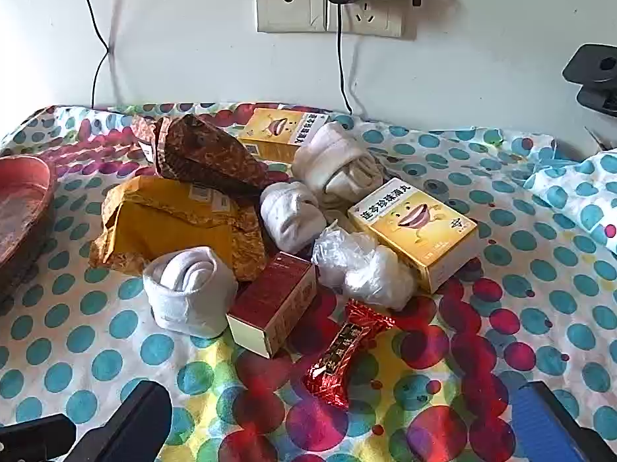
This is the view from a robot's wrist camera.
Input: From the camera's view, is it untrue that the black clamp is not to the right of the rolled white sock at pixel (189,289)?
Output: Yes
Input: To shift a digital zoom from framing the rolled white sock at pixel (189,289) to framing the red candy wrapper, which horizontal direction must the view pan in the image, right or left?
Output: Right
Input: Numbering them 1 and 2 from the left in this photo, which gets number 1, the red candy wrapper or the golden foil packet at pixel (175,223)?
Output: The golden foil packet
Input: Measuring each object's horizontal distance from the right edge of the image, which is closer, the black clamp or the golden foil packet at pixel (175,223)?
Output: The black clamp
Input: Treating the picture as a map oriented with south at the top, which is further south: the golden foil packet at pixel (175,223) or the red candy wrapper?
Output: The golden foil packet
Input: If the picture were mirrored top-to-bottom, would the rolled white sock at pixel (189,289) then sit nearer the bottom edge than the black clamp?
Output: No
